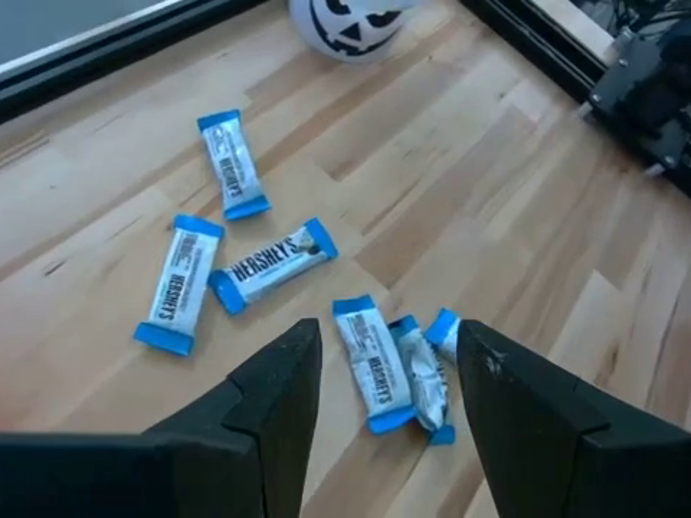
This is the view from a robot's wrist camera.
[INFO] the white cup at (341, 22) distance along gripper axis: 360 mm.
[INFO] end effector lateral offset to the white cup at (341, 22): Left by 20 mm.
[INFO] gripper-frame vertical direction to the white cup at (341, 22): Up.
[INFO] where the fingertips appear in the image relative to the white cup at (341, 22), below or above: Below.
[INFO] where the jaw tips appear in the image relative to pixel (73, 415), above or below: Above.
